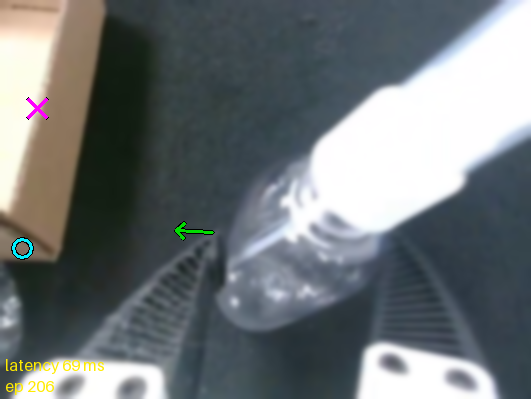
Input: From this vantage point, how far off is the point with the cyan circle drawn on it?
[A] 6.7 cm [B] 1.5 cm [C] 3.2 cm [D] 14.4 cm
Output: [D]
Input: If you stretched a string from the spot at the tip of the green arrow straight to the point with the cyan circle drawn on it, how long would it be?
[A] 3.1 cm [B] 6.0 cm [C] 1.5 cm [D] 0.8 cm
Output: [B]
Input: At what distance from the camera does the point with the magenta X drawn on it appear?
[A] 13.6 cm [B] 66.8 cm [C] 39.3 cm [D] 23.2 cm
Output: [A]
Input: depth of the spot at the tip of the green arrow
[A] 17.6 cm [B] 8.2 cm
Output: [A]
